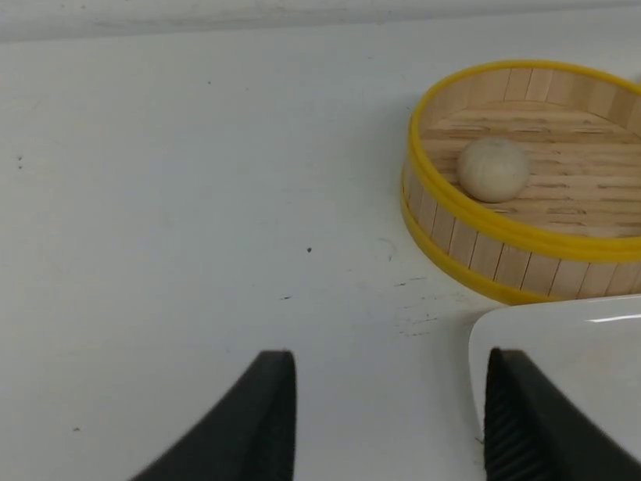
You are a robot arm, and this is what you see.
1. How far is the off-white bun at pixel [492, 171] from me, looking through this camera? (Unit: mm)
504
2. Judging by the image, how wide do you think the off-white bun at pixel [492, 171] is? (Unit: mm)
52
